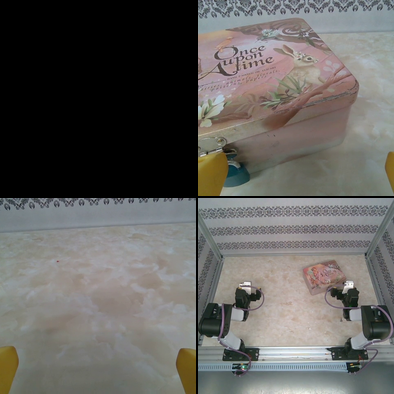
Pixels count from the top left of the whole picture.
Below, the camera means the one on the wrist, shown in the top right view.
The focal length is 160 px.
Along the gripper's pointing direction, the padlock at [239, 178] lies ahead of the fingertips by 3.4 centimetres.
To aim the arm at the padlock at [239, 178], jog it 6.3 centimetres left and 5.8 centimetres down.
